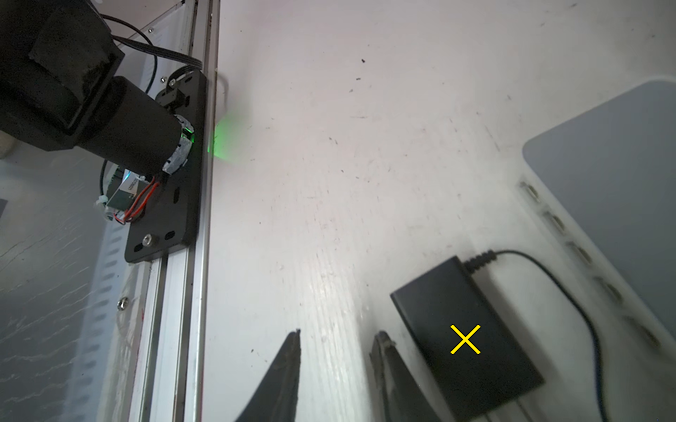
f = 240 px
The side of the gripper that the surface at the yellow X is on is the right.
